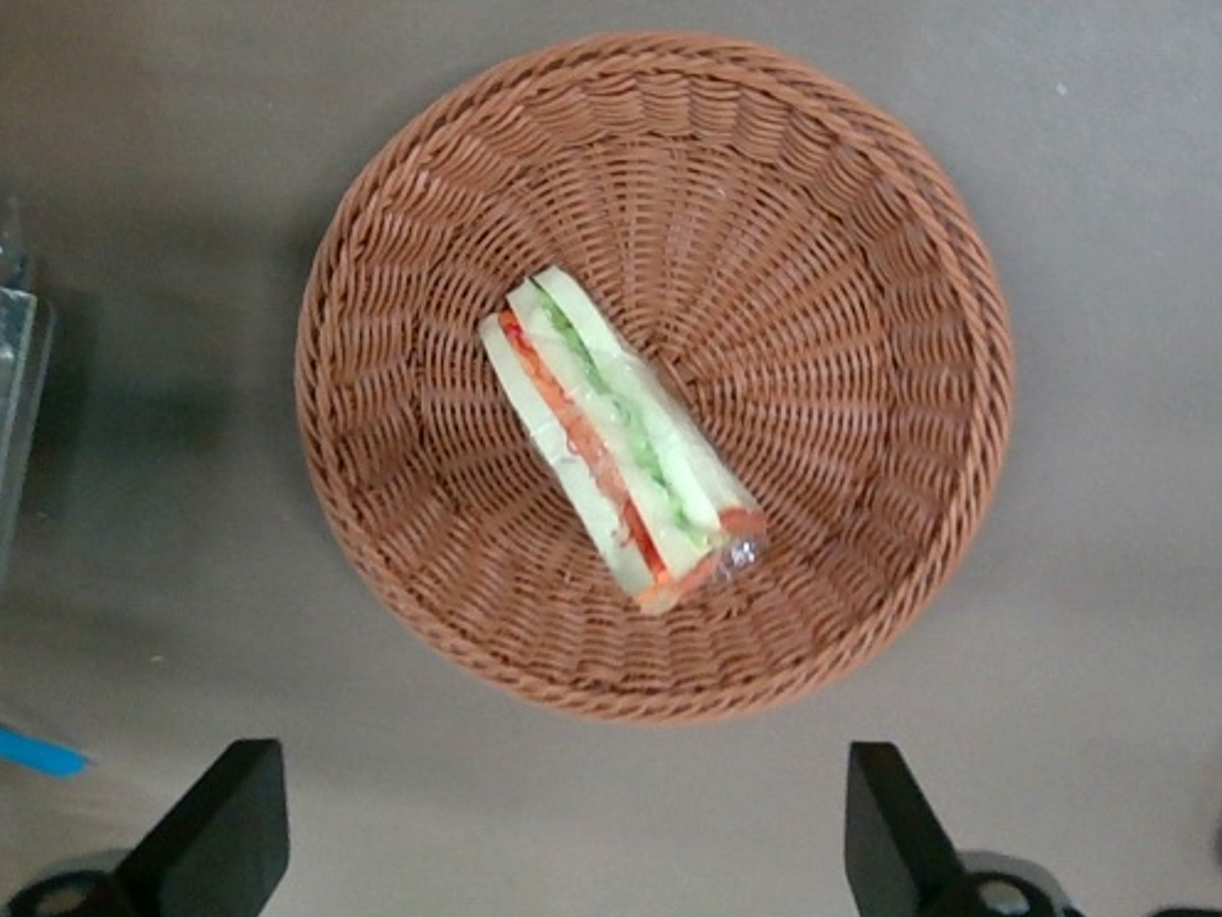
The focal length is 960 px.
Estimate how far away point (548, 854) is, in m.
0.531
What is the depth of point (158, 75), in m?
0.411
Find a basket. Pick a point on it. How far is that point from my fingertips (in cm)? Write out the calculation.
Where the fingertips would meet: at (573, 755), depth: about 16.3 cm
Basket: at (885, 215), depth: about 38.0 cm
Forward = object depth - fingertip depth = 38.0 - 16.3 = 21.7 cm
Right of the fingertips: about 10.8 cm
Down from the fingertips: about -14.5 cm
Total distance = sqrt(forward^2 + right^2 + down^2) = sqrt(21.7^2 + 10.8^2 + (-14.5)^2) = 28.2 cm
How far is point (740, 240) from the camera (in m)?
0.406
